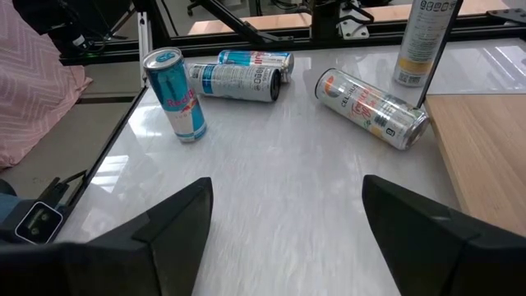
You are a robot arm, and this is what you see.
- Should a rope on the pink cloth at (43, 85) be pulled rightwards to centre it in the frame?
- yes
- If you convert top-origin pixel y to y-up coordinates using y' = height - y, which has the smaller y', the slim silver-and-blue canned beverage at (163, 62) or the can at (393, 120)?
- the can
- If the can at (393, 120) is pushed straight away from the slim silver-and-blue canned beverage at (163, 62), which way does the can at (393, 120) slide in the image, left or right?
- right
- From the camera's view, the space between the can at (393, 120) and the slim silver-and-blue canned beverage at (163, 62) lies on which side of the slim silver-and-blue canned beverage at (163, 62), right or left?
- right
